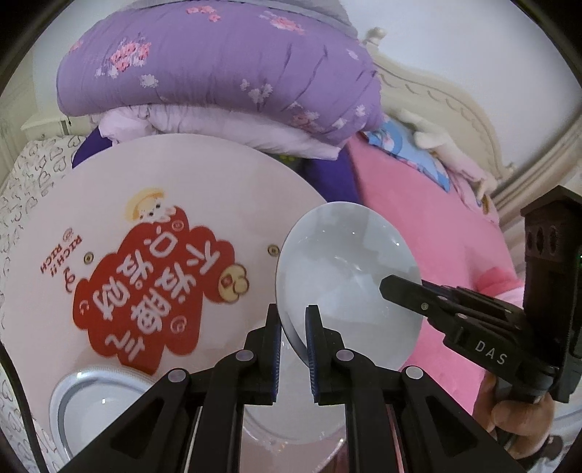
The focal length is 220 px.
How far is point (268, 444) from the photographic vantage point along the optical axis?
0.632ft

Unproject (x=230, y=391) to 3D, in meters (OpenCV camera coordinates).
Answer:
(-0.018, 0.044, 0.061)

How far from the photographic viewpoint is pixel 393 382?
67 mm

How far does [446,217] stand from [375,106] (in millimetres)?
626

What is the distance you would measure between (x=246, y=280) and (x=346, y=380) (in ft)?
0.797

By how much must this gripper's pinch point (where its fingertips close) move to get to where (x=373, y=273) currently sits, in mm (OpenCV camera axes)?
(73, -16, 59)

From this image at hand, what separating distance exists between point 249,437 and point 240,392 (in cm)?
20.5

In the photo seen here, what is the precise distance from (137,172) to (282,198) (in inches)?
10.77

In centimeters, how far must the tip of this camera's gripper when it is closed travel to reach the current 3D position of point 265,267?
19.1

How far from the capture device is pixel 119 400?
0.512 ft

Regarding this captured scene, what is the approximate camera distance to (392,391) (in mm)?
64

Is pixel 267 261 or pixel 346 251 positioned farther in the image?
pixel 267 261

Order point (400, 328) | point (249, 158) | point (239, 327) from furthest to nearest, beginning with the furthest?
point (249, 158)
point (239, 327)
point (400, 328)

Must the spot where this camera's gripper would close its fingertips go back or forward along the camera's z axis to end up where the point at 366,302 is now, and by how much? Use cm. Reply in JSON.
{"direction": "forward", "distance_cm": 5.4}

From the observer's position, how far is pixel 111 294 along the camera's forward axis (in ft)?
0.752

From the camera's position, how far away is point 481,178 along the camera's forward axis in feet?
3.494

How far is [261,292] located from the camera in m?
0.296

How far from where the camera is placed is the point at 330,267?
0.185 m

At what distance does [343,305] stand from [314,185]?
50.2cm

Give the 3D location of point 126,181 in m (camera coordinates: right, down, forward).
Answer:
(-0.282, -0.122, 0.316)

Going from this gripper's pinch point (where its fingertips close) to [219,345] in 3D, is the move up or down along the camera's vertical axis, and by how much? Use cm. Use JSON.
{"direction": "down", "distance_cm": 7.5}

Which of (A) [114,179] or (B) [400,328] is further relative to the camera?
(A) [114,179]

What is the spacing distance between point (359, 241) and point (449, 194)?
1204 mm

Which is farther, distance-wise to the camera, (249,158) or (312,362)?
(249,158)

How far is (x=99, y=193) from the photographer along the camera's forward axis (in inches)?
11.28

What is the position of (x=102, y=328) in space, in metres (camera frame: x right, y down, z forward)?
(-0.229, 0.095, 0.203)

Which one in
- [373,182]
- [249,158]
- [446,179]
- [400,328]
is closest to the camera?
[400,328]
